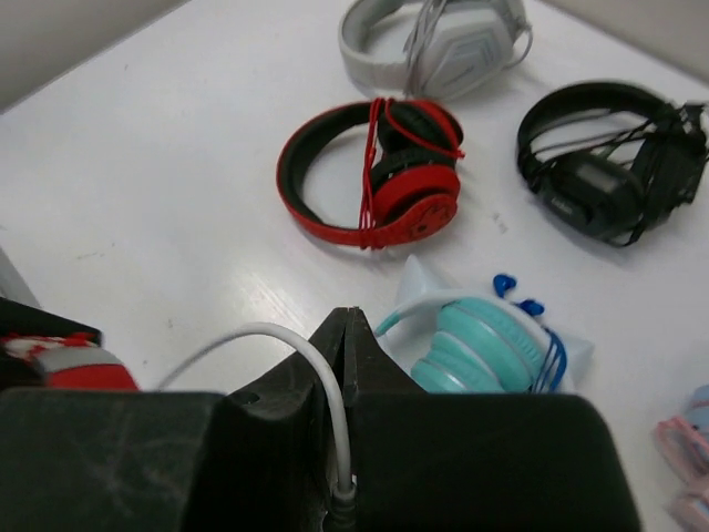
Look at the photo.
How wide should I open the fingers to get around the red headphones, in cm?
17.5 centimeters
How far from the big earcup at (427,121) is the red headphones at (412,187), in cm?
6.9 centimeters
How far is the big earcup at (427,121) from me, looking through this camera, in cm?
39.0 centimeters
